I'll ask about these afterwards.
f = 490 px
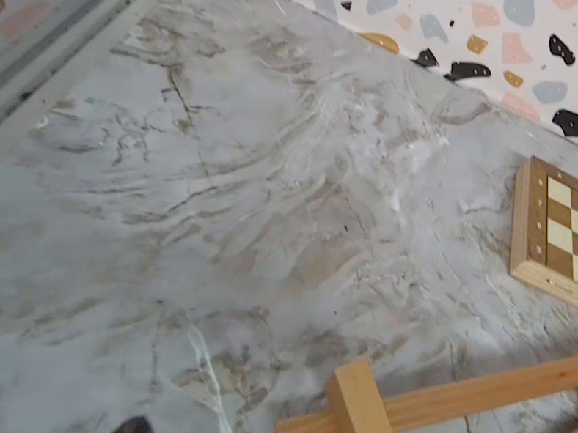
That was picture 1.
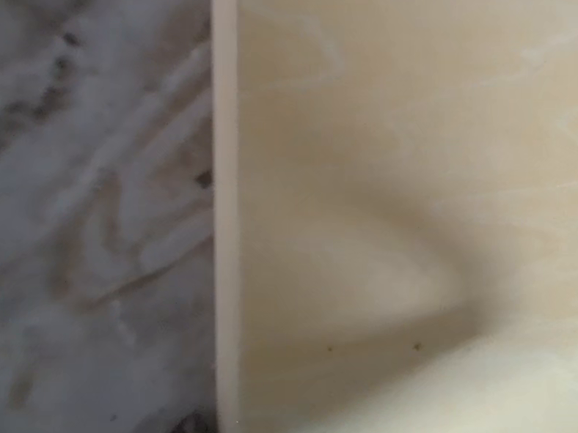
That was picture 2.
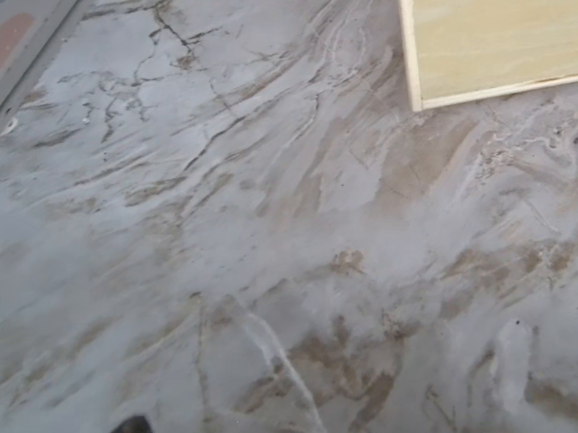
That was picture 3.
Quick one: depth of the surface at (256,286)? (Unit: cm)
20.6 cm from the camera.
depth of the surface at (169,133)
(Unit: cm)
Roughly 26.1 cm.
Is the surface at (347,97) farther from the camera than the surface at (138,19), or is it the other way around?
The surface at (138,19), by depth.
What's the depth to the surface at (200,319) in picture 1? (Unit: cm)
Its depth is about 33.7 cm.
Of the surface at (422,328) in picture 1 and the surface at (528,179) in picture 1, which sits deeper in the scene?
Probably the surface at (528,179) in picture 1.
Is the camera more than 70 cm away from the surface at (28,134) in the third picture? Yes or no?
No
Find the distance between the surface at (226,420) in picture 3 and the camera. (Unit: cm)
The surface at (226,420) in picture 3 sits about 18.3 cm away.
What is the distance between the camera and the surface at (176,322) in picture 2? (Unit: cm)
I'd estimate 10.2 cm.
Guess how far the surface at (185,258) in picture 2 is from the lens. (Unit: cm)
Estimated at 9.9 cm.
